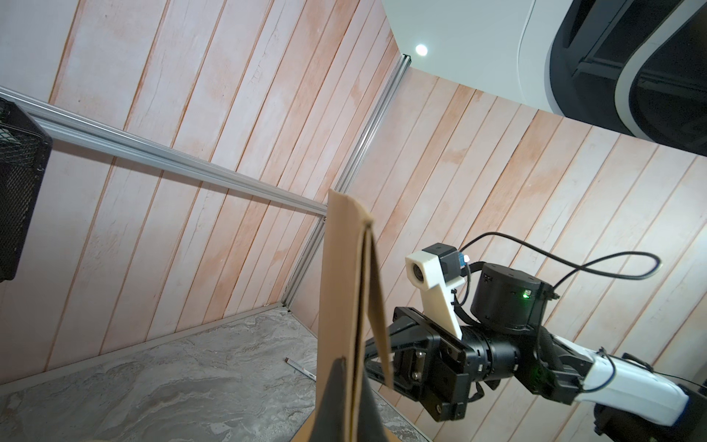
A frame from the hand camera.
From this vantage point, how far off is the spot at pixel 63,367? No need to be exact. Write numbers in words. -> sixteen inches
From this vantage point, how far off is the spot at pixel 347,416? No need to be exact. Write numbers in words. -> three inches
From this vantage point, how far off is the spot at pixel 587,370? No need to be exact. Write numbers in words. -> eleven inches
